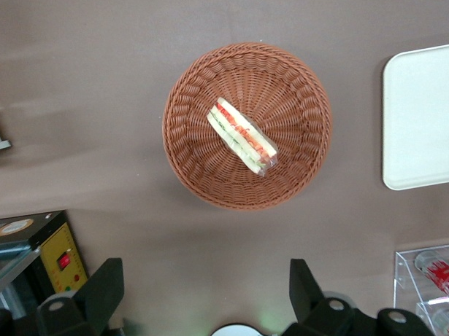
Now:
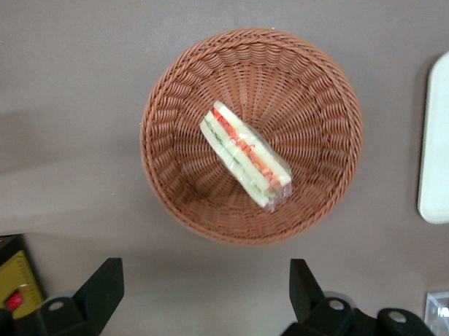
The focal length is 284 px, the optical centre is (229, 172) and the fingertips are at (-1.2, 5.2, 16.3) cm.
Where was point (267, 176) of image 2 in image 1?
[258, 151]
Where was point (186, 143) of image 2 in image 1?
[196, 131]
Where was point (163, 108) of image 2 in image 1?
[179, 104]
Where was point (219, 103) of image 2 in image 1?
[221, 99]
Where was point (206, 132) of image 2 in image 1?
[212, 121]
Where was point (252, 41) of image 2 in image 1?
[245, 52]
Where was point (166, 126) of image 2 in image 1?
[181, 118]
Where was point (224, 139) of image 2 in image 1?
[226, 126]
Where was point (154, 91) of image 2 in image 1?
[172, 91]
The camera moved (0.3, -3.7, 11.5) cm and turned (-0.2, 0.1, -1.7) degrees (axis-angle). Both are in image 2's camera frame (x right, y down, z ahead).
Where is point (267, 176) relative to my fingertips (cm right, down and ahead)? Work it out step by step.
Match in image 1: (258, 151)
Lens distortion: small
Corrected for the turn = (258, 151) rotated by (0.2, -0.1, 1.7) degrees = (258, 151)
Parallax in y = 151 − 176 = -25 px
Pixels from centre = 151 − 172 = -21 px
Depth = (focal length × move down − pixels from centre × move ahead) ÷ parallax = (284 × (-3.7) − (-21) × 11.5) ÷ (-25) = (-1050.8 − (-241.5)) ÷ (-25) = -809.3 ÷ (-25) = 32.4 cm
Right of the camera = (x − centre x) × depth ÷ focal length = (267 − 229) × 32.4 ÷ 284 = 4.3 cm
Down from the camera = (y − centre y) × depth ÷ focal length = (176 − 172) × 32.4 ÷ 284 = 0.5 cm
From the fingertips = (right, down, depth) − fingertips = (4.3, 0.5, 32.4) − (-1.2, 5.2, 16.3) = (5.5, -4.7, 16.1) cm
Between the fingers? no
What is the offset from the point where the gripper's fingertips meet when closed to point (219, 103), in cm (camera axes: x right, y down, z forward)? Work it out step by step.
Match in image 1: (221, 99)
Lens distortion: small
Corrected for the turn = (221, 99) rotated by (0.2, -0.1, 1.7) degrees = (223, 98)
Parallax in y = 98 − 103 = -5 px, too small to triangulate
Depth ≈ 36.9 cm
Right of the camera = (x − centre x) × depth ÷ focal length = (219 − 229) × 36.9 ÷ 284 = -1.3 cm
Down from the camera = (y − centre y) × depth ÷ focal length = (103 − 172) × 36.9 ÷ 284 = -9.0 cm
From the fingertips = (right, down, depth) − fingertips = (-1.3, -9.0, 36.9) − (-1.2, 5.2, 16.3) = (-0.1, -14.2, 20.6) cm
Between the fingers? no
